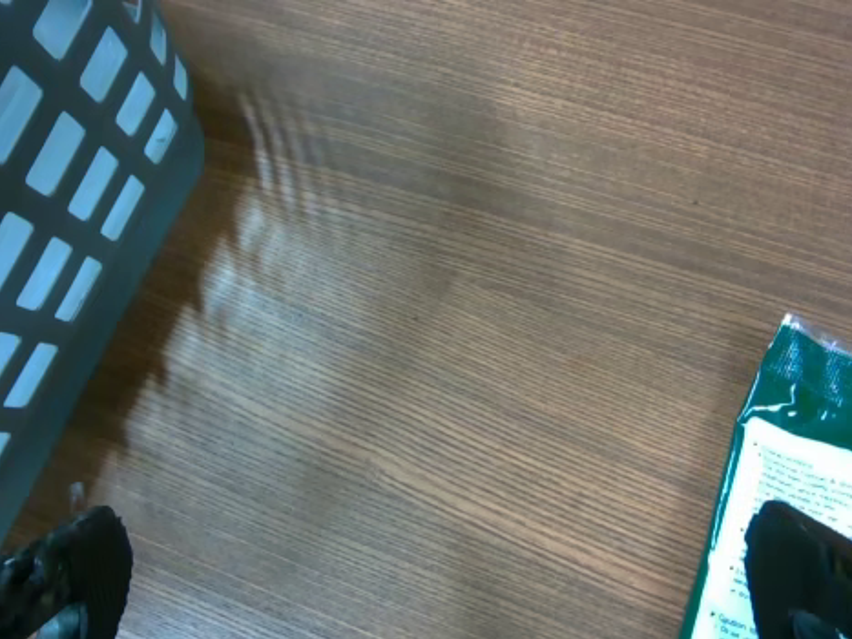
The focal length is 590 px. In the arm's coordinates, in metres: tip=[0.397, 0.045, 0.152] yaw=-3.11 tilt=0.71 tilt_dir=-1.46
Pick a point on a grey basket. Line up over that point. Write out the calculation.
Grey basket: at (30, 137)
Where the gripper would land: (462, 504)
Gap right in the image ≈ -0.131 m
Gap up in the image ≈ 0.111 m
Image right, in the arm's axes = (cos(yaw), sin(yaw)) = (cos(-3.11), sin(-3.11)) = (-1.000, -0.032)
Image up, in the arm's axes = (-sin(yaw), cos(yaw)) = (0.032, -1.000)
Move = gap right * image right + gap up * image up = -0.131 * (-1.000, -0.032) + 0.111 * (0.032, -1.000) = (0.135, -0.107) m
Goal = tip + move = (0.397, 0.045) + (0.135, -0.107) = (0.532, -0.062) m
Distance to move = sqrt(0.135^2 + (-0.107)^2) = 0.172 m
Lined up already (within 0.02 m)? 0.172 >= 0.02, so no
